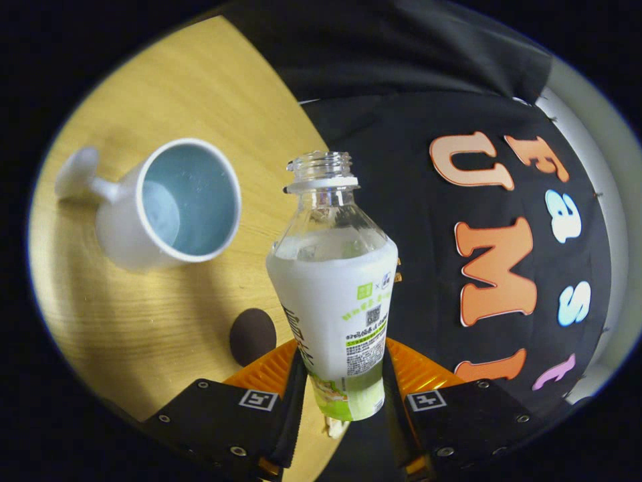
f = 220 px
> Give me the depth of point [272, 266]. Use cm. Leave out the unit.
8.4
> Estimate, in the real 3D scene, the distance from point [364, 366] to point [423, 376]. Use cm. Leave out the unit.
3.2
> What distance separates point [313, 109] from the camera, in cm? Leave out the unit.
78.0
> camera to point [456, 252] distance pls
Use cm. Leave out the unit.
51.1
